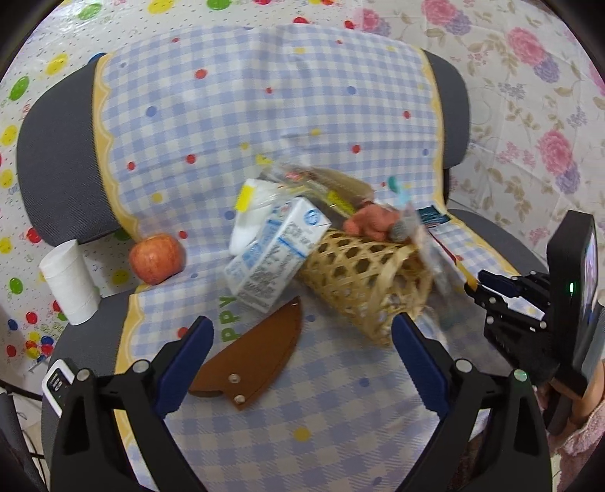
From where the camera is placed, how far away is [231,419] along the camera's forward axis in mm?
153

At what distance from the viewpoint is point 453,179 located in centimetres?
54.0

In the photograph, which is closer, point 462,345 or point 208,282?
point 462,345

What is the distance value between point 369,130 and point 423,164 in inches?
5.68

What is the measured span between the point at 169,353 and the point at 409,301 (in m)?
0.203

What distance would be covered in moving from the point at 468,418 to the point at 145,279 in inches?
13.82

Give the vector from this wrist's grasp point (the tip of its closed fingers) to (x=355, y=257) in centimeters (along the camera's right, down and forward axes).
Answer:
(4.3, -3.4, 5.0)

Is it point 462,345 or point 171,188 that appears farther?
point 171,188

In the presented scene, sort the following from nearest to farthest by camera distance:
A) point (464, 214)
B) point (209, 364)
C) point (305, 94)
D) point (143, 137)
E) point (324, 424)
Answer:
point (324, 424), point (209, 364), point (143, 137), point (305, 94), point (464, 214)

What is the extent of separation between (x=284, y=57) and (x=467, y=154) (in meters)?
0.525

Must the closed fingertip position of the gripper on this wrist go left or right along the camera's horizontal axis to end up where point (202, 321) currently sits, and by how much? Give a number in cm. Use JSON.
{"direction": "left", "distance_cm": 4.6}

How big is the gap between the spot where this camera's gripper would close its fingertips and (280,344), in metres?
0.084

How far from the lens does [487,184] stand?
458 mm

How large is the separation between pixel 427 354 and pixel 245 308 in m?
0.202

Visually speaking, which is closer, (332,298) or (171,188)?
(332,298)

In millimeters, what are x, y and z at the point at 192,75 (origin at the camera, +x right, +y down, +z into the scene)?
(-137, -225, 203)

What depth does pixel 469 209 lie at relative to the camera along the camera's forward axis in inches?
21.07

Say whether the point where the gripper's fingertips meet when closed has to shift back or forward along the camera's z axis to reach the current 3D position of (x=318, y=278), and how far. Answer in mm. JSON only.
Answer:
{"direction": "forward", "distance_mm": 78}

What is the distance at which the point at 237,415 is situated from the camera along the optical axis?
0.156 m

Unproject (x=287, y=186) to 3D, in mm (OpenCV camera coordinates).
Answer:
(-15, -73, 239)

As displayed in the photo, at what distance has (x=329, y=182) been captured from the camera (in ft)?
0.787

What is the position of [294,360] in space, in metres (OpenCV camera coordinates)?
(-0.007, 0.093, 0.192)

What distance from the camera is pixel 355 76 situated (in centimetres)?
27.9

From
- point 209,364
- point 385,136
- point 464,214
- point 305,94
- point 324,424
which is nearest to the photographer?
point 324,424

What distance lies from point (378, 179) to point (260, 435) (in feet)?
1.330

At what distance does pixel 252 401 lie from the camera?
16.1 centimetres

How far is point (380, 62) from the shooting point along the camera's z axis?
0.280 metres
